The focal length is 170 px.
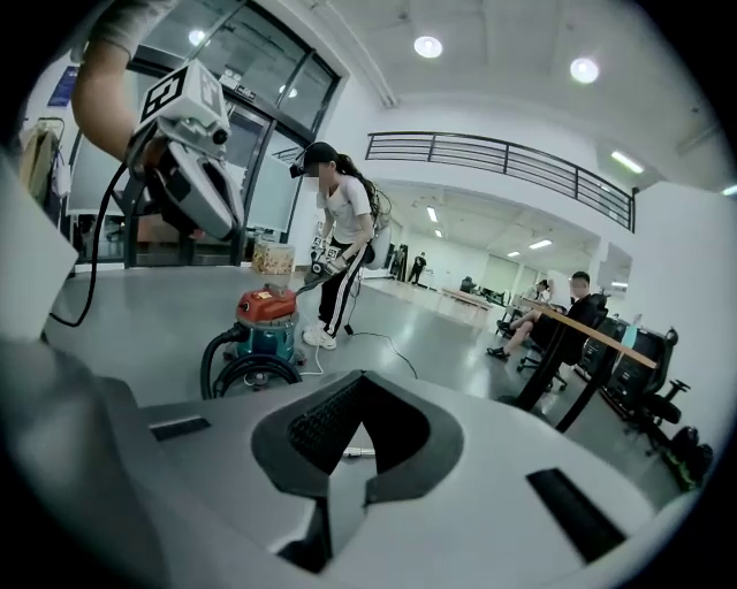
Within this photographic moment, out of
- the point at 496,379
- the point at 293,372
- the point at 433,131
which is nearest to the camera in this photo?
the point at 293,372

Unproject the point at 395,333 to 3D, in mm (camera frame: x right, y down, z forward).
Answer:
(345, 500, 1833)

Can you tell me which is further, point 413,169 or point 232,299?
point 413,169

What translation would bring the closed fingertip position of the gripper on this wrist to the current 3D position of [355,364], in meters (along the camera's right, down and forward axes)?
(-0.052, 0.488, 1.051)

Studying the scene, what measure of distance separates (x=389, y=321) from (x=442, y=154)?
3599 mm

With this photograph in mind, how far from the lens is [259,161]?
2232mm

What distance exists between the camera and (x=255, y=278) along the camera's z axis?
229.9 cm

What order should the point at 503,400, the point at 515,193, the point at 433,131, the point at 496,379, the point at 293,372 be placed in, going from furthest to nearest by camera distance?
the point at 433,131, the point at 515,193, the point at 496,379, the point at 503,400, the point at 293,372

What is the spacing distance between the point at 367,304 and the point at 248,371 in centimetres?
203.9

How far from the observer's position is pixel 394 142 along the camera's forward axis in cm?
345.4

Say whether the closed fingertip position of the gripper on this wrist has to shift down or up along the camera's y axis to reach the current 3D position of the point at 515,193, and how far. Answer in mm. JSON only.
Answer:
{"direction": "up", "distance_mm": 1745}

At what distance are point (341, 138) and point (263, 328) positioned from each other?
412.9 centimetres

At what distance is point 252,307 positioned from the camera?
27.76 inches

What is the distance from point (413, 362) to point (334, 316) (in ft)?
2.456

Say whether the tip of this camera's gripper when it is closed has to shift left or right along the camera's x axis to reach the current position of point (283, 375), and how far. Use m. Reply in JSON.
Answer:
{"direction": "left", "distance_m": 0.366}

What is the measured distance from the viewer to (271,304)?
0.758 meters

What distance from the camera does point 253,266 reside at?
2.730 meters

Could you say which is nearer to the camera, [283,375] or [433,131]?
[283,375]

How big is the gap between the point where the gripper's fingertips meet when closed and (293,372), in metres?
0.770

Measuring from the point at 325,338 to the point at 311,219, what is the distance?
2.872 metres

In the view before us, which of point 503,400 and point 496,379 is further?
point 496,379

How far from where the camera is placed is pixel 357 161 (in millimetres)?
3752

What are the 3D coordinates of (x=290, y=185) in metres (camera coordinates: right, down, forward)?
(-1.423, -1.982, 2.984)

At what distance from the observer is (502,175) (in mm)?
2406

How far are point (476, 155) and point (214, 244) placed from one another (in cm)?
505.4

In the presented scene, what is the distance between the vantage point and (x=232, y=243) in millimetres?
2433

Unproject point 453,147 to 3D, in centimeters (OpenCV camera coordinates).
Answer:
(190.1, -296.2, 287.1)
